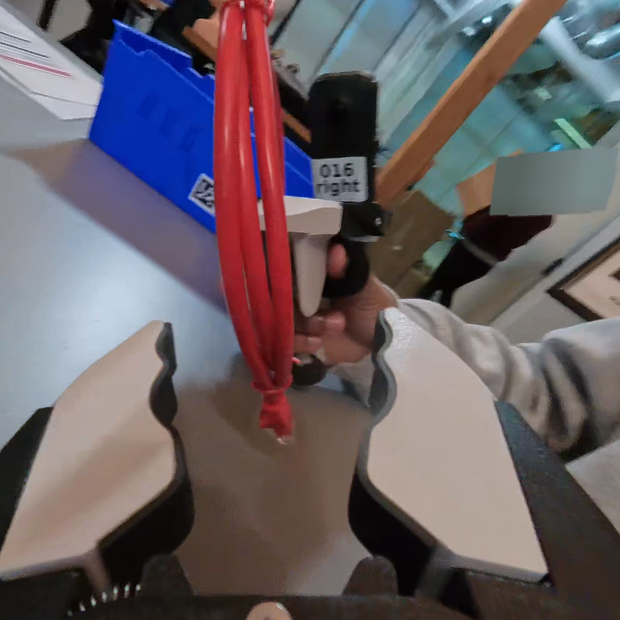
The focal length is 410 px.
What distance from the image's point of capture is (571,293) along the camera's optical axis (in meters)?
0.832

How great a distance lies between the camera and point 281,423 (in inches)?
5.78

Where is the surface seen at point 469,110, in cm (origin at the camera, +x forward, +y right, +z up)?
(270.2, 94.3, 118.1)

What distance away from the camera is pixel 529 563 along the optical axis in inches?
2.37

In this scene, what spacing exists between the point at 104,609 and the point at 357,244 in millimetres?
218

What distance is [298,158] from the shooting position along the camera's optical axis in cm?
59.7

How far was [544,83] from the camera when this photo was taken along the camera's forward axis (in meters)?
4.997

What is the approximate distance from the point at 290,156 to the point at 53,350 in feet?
1.572

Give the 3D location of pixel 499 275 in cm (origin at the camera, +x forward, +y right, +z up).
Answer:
(374.4, 161.2, 27.3)

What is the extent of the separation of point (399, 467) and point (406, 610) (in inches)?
1.07

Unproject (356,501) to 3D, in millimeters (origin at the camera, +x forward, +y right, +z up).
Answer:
(74, 8, -36)

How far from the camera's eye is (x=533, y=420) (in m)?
0.373

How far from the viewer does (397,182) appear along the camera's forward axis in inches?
112.18

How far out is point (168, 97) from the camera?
1.249 ft

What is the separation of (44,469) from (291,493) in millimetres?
174

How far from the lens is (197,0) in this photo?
2.880 meters
